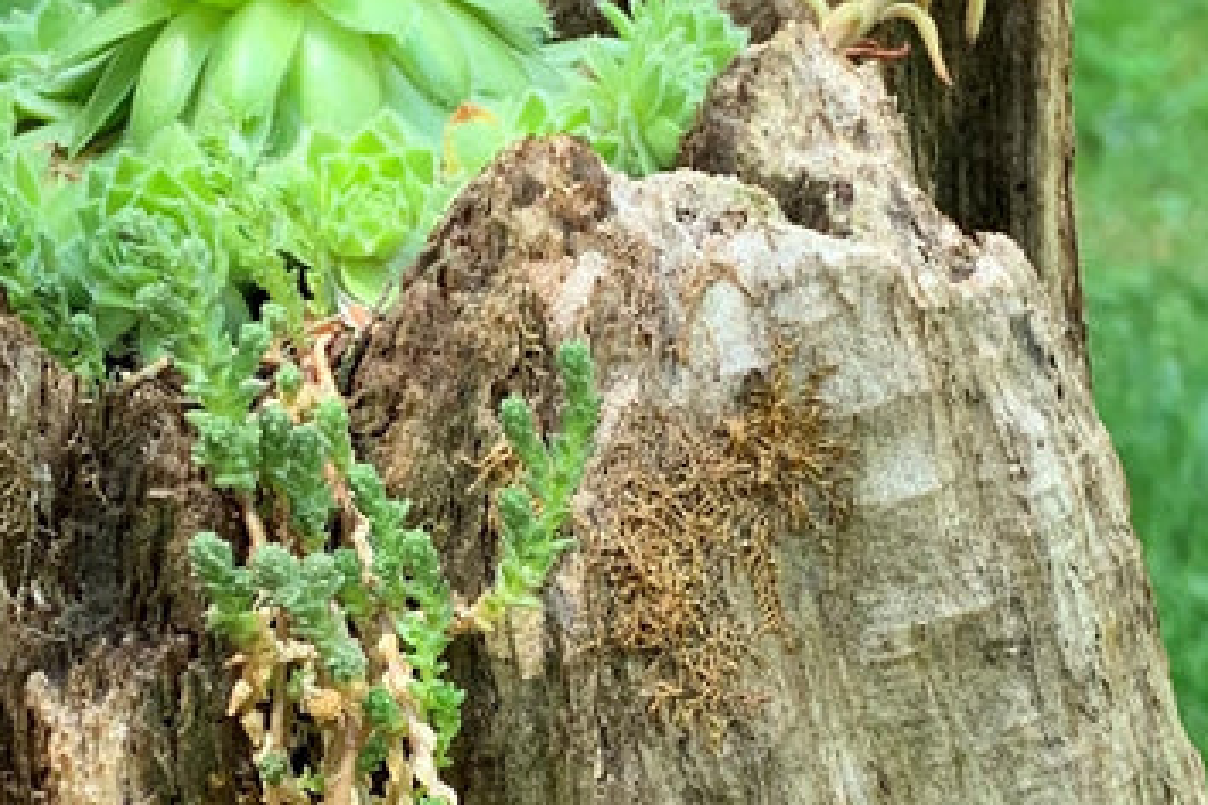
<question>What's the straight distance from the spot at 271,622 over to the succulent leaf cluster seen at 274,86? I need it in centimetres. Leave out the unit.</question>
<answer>8.0</answer>
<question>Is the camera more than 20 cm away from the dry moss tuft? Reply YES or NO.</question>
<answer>YES.</answer>
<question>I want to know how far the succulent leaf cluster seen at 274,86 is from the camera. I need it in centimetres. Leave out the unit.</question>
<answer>57.8</answer>
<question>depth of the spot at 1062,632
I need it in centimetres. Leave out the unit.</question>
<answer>55.4</answer>
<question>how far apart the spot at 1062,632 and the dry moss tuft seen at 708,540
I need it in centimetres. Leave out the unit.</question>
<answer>4.5</answer>
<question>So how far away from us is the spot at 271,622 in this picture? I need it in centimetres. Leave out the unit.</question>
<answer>53.4</answer>
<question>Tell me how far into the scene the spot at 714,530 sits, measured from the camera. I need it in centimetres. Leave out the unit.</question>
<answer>54.0</answer>
